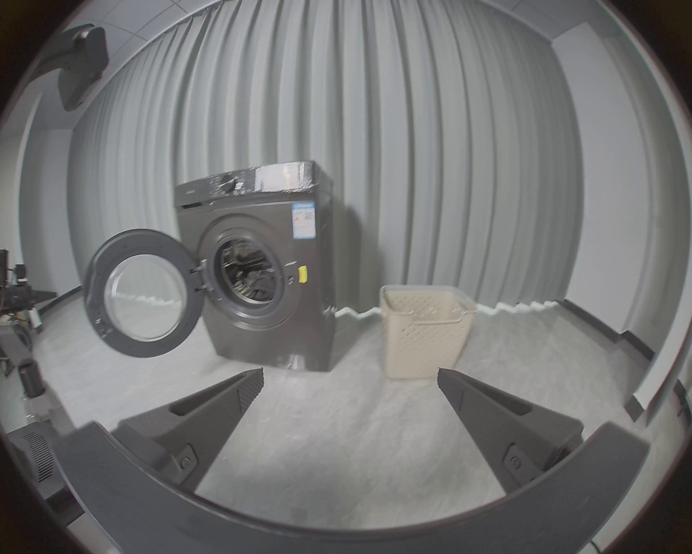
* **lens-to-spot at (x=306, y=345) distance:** 72 centimetres
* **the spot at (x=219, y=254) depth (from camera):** 65 centimetres
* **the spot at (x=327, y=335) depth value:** 78 centimetres
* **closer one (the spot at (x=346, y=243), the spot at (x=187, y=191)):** the spot at (x=187, y=191)
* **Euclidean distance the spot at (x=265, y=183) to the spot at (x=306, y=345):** 61 centimetres
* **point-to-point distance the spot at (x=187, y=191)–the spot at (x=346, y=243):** 84 centimetres
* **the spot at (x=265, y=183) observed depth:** 51 centimetres
